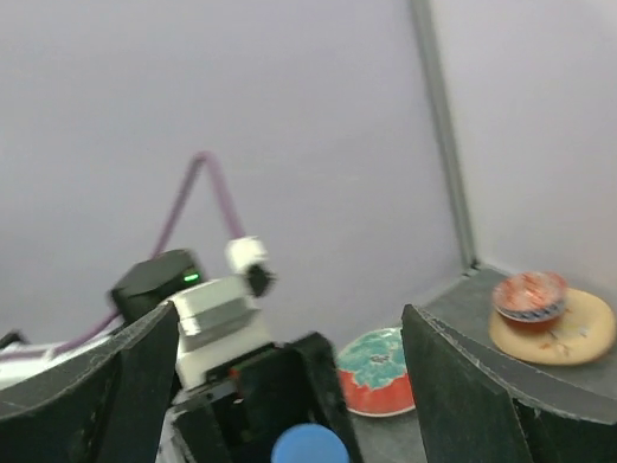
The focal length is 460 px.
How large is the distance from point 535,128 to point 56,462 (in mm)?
869

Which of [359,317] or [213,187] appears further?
[359,317]

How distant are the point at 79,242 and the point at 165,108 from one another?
0.825 ft

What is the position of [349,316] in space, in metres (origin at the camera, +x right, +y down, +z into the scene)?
(0.090, 0.187, 1.011)

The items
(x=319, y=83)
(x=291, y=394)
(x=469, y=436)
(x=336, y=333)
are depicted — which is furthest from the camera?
(x=336, y=333)

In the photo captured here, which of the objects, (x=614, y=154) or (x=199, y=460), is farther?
(x=614, y=154)

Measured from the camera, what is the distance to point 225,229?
0.828 m

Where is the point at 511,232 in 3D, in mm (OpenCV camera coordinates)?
(419, 3, 967)

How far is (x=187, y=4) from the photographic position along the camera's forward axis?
70.8cm

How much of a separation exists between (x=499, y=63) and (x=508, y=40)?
1.67 inches

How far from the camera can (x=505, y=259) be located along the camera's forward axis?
3.351ft

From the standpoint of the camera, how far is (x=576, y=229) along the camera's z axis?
819 mm

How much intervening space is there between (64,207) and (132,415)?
2.264ft

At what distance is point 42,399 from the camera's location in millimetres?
74

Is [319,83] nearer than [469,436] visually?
No

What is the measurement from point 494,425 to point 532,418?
0.046 ft

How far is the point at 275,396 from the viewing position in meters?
0.277

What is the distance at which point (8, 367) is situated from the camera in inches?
17.39

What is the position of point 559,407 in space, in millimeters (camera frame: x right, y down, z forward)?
(38, 27, 69)

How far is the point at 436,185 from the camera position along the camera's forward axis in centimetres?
102.0

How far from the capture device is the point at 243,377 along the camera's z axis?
265 millimetres

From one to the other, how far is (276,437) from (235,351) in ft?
0.201

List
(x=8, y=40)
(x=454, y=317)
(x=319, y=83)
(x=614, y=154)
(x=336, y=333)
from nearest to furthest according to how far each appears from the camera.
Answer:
(x=8, y=40), (x=614, y=154), (x=319, y=83), (x=454, y=317), (x=336, y=333)
